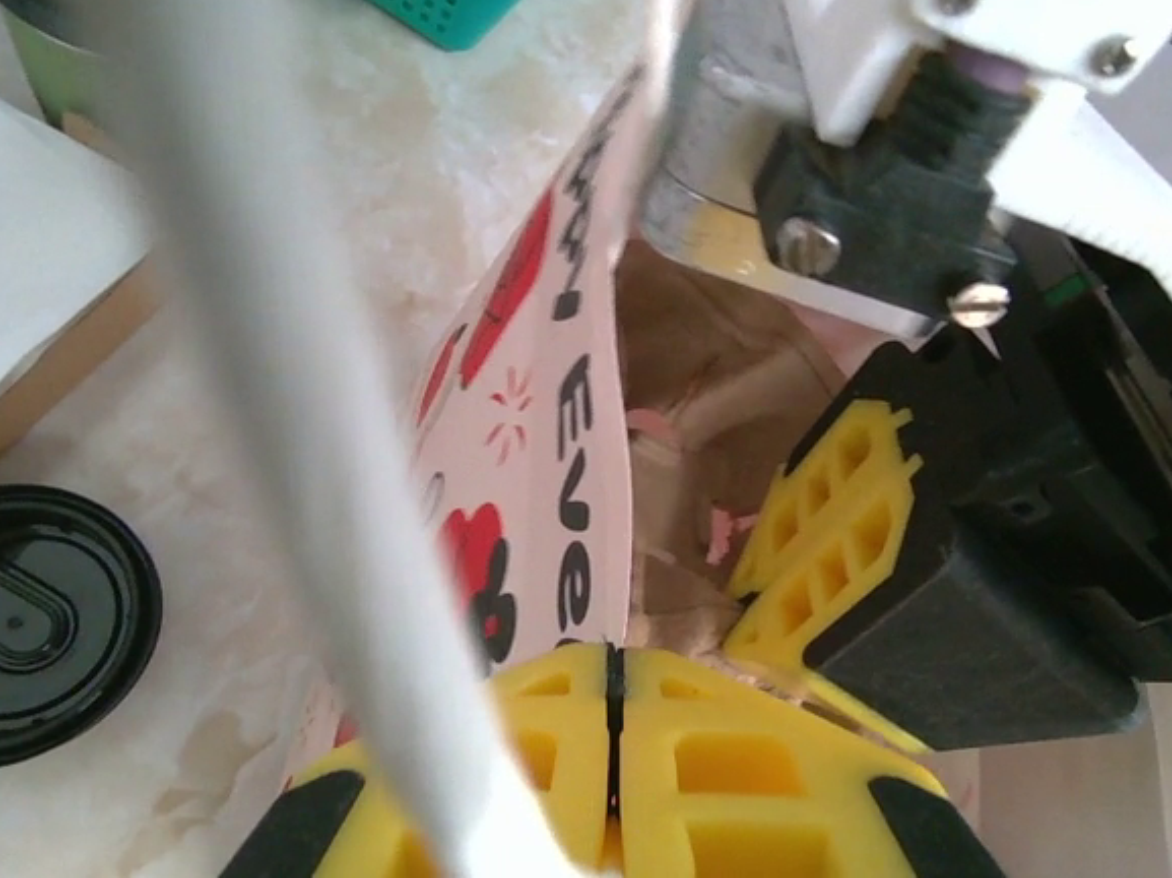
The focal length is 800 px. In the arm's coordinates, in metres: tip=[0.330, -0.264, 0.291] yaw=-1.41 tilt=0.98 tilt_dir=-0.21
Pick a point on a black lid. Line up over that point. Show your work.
Black lid: at (66, 582)
Spot straight below the gripper: (288, 737)
Gap right in the picture ≈ -0.086 m
Gap up in the picture ≈ 0.048 m
Picture right, in the arm's axes = (cos(yaw), sin(yaw)) = (cos(-1.41), sin(-1.41)) = (0.160, -0.987)
Picture up, in the arm's axes = (-sin(yaw), cos(yaw)) = (0.987, 0.160)
Move = gap right · picture right + gap up · picture up = -0.086 · (0.160, -0.987) + 0.048 · (0.987, 0.160) = (0.034, 0.093) m
Target = tip + move = (0.330, -0.264) + (0.034, 0.093) = (0.364, -0.171) m
Length of the move = √(0.034² + 0.093²) = 0.099 m
Lined up before the move (within 0.02 m)? 0.099 ≥ 0.02, so no
